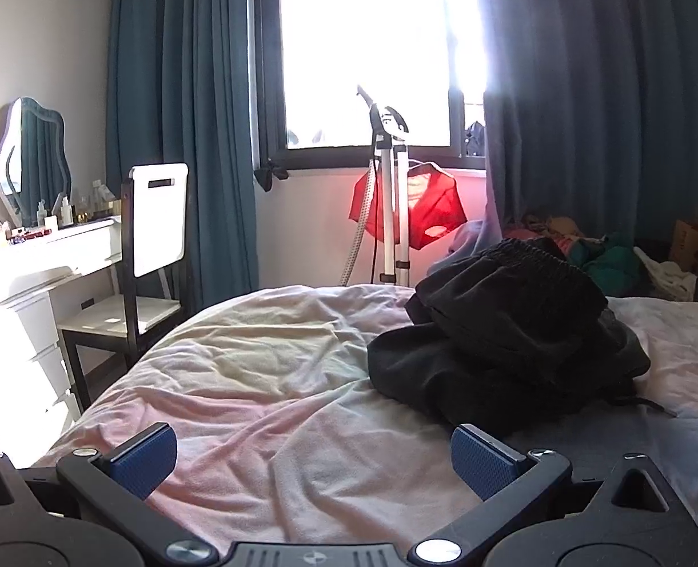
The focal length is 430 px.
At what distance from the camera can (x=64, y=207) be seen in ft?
4.633

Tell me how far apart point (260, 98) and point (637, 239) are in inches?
73.81

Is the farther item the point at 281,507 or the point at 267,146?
the point at 267,146

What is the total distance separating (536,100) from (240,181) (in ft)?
4.341

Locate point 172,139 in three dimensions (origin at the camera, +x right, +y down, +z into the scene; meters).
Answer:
(-0.816, -0.699, 1.824)

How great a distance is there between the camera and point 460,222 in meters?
1.475

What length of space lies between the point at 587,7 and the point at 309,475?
6.894 feet

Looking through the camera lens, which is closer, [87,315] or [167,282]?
[87,315]

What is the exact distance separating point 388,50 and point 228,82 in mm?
754

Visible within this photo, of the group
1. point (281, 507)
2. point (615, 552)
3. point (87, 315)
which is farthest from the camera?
point (87, 315)

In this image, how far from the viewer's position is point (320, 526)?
28.7 centimetres

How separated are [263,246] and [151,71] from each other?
106.1cm

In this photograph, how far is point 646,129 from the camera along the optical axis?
1.522m

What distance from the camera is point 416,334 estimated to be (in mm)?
511

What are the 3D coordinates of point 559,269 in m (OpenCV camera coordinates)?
(0.229, -0.020, 0.425)

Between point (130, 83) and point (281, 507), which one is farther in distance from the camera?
point (130, 83)

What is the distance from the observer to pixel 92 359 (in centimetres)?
174.2

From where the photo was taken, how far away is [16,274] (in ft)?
3.097

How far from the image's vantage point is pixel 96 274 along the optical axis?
5.817 feet

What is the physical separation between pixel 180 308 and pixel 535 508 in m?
1.640

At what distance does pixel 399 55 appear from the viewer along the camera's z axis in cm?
181.5

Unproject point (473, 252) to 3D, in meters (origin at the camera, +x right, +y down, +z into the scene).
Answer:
(0.438, -0.113, 1.470)

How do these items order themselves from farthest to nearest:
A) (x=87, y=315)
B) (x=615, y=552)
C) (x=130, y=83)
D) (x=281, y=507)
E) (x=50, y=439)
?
(x=130, y=83) → (x=87, y=315) → (x=50, y=439) → (x=281, y=507) → (x=615, y=552)
